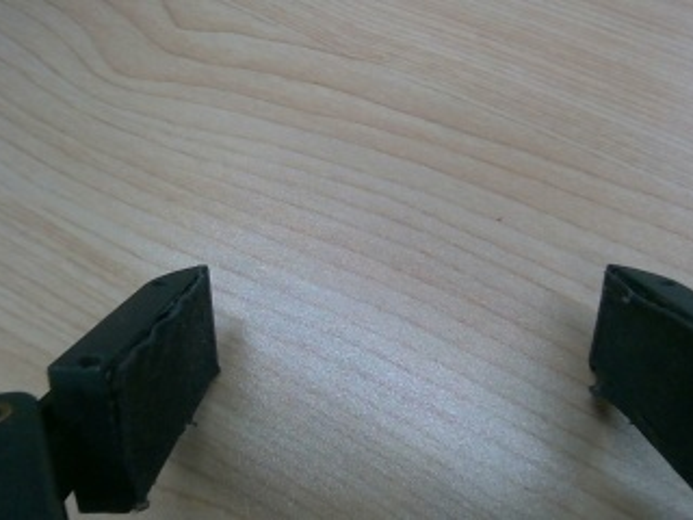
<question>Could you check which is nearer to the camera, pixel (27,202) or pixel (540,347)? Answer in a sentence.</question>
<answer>That's pixel (540,347).</answer>
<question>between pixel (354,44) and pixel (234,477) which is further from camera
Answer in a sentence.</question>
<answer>I'd go with pixel (354,44).</answer>
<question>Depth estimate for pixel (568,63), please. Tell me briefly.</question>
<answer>138 millimeters, roughly.</answer>
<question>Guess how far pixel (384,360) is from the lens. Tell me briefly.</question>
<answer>111 millimeters, roughly.</answer>
